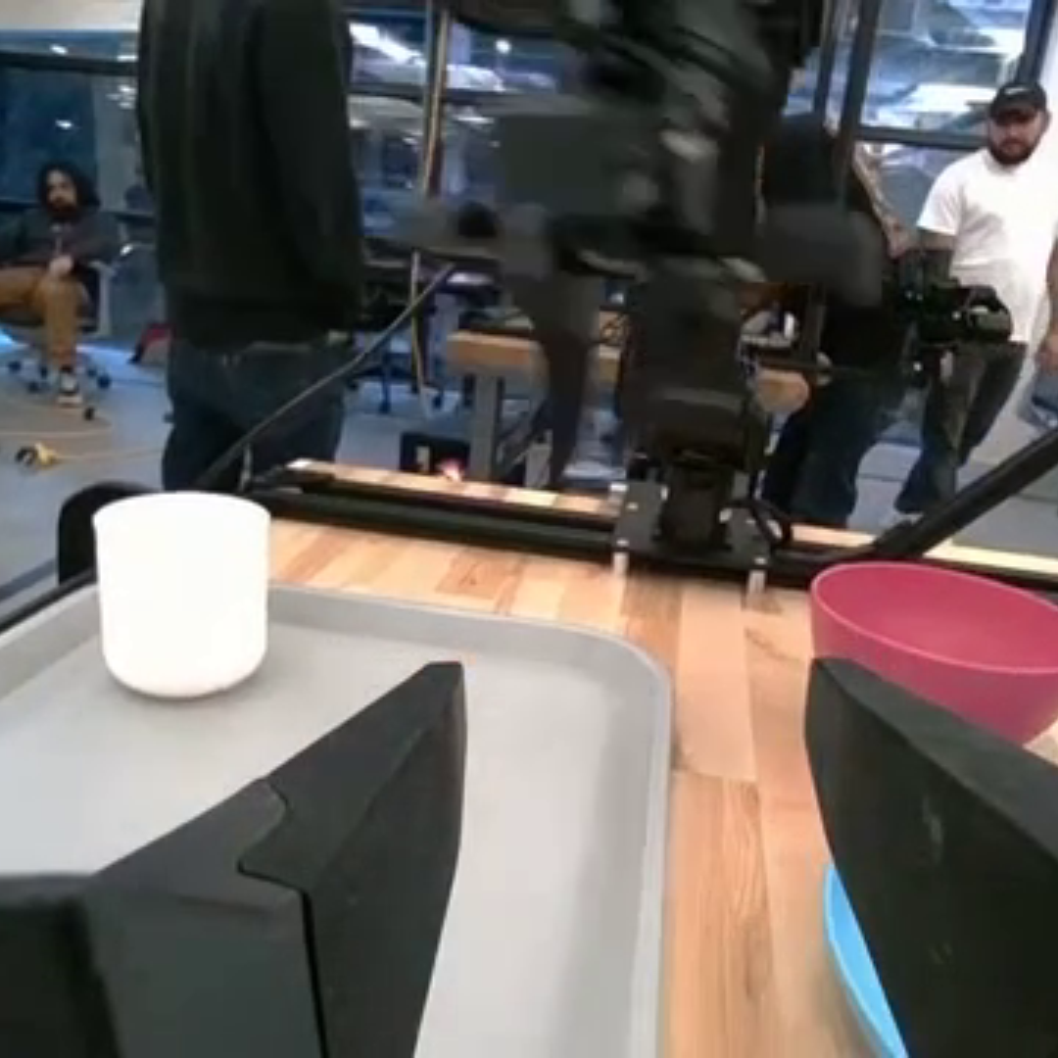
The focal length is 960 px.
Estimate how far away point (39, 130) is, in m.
4.62
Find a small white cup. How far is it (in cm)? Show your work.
Location: (180, 592)
Endpoints: (180, 492), (180, 697)
Size in pixels = 697 - 492 = 205 px
True size ≈ 11.0 cm
Depth = focal length · true size / size in pixels = 960 · 11.0 / 205 = 51.5 cm
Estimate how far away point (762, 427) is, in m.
0.71
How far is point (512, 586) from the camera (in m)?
0.71
